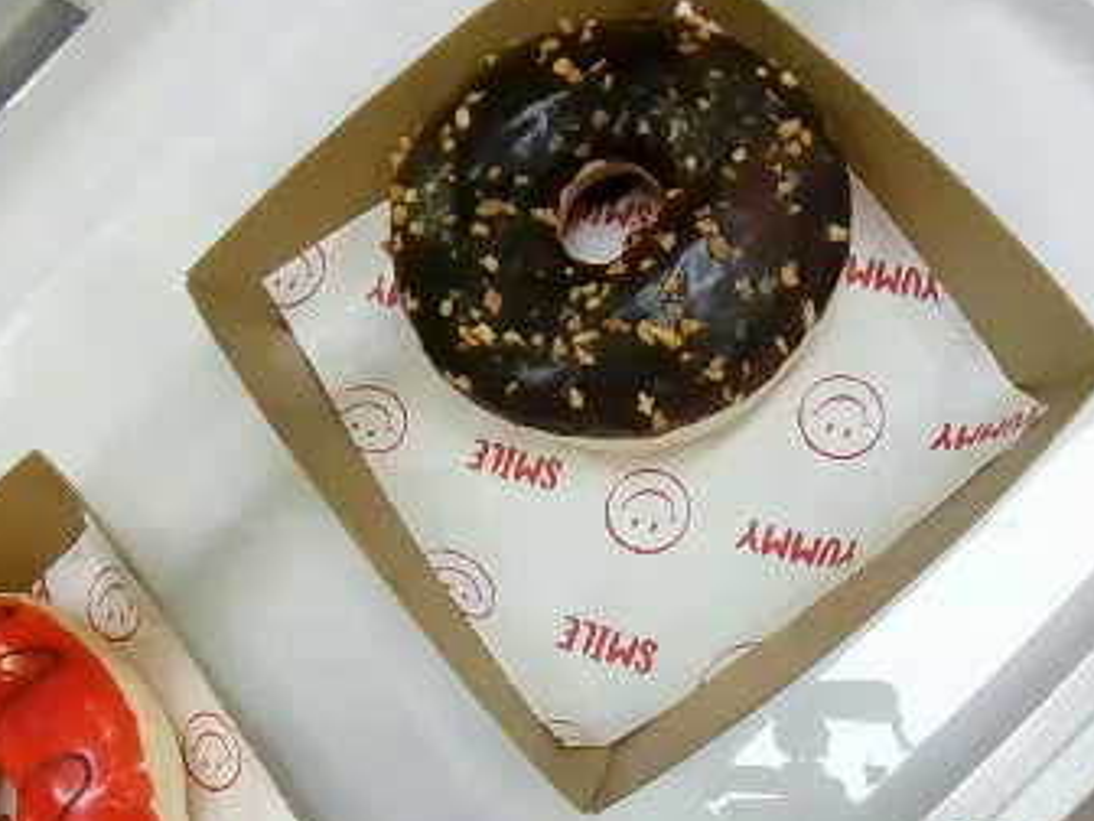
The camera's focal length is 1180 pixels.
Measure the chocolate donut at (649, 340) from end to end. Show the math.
Physical size: about 9.2 cm
Endpoints: (392, 228), (848, 228)
Size in the image = 848 - 392 = 456 px
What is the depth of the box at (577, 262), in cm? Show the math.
Physical size: about 14.8 cm
Endpoints: (413, 66), (872, 616)
Size in the image = sqrt((872 - 413)^2 + (616 - 66)^2) = 716 px
Depth = focal length * physical size / size in the image = 1180 * 14.8 / 716 = 24.4 cm
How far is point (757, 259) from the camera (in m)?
0.211
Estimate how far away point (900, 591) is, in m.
0.228
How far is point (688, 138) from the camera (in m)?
0.221
